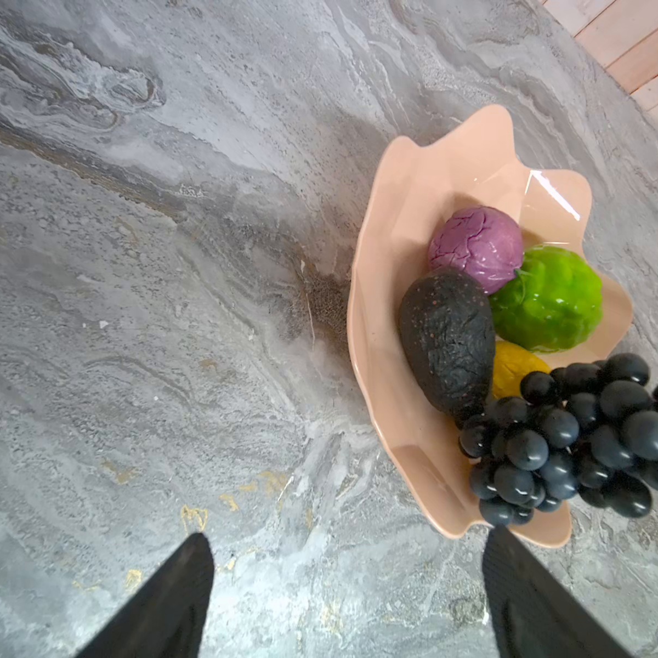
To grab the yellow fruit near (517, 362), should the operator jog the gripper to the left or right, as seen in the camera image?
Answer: Right
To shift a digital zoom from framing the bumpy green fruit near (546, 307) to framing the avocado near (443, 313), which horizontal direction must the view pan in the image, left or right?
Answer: Left
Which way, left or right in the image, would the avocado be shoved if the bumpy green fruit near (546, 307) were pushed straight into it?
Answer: Left
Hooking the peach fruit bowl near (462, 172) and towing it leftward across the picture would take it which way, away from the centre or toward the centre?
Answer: Toward the centre
